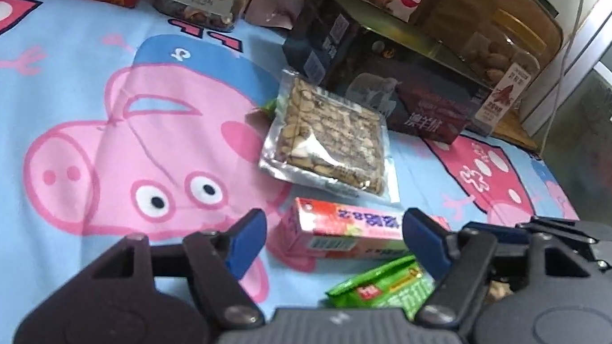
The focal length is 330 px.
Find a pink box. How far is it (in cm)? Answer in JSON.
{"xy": [320, 228], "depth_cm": 16.0}
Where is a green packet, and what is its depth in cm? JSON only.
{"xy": [399, 283], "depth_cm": 16.6}
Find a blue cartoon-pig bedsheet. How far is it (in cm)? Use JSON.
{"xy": [108, 111], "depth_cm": 16.0}
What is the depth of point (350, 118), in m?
0.237
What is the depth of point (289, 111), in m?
0.210
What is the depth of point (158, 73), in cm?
20.7
